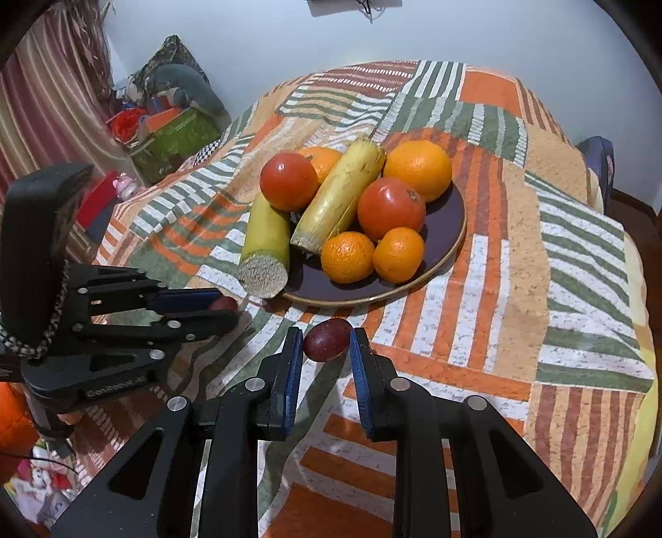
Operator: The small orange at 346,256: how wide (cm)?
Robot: 3 centimetres, roughly.
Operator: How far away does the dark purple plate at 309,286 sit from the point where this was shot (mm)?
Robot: Depth: 181 millimetres.
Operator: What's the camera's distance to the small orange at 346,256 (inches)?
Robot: I'd estimate 6 inches.
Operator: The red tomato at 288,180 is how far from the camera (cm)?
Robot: Approximately 17 centimetres.
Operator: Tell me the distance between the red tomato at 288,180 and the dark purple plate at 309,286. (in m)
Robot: They're about 0.08 metres apart.
